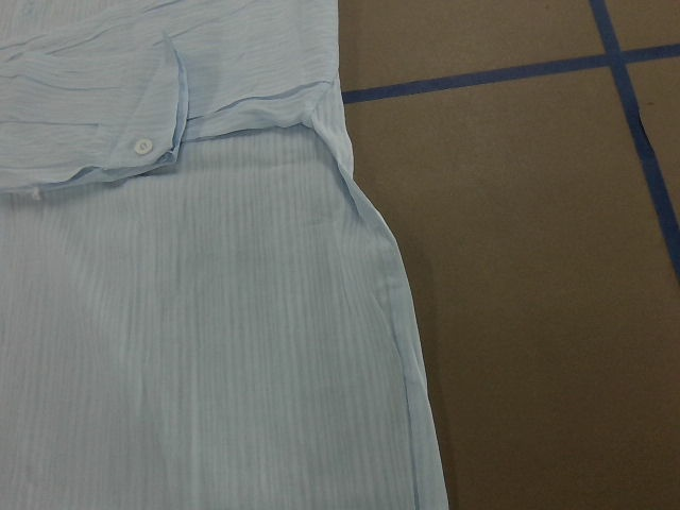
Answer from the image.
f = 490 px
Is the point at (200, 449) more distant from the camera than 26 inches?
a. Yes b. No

b. No

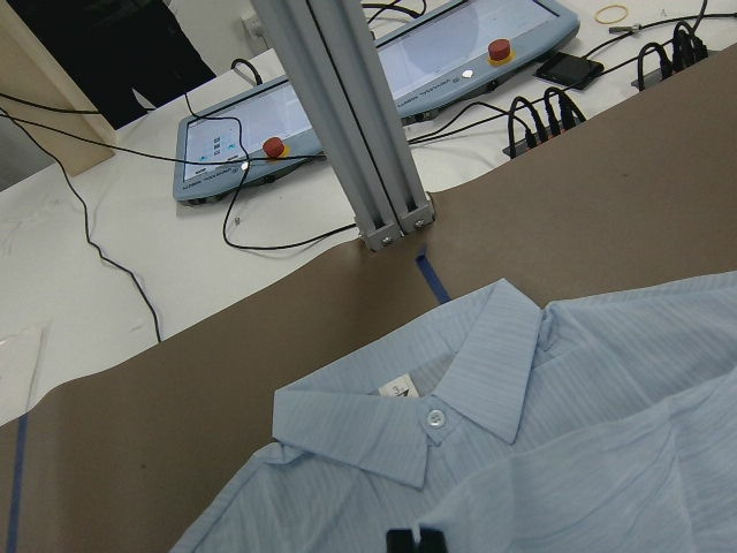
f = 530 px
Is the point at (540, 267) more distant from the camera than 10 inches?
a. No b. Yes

b. Yes

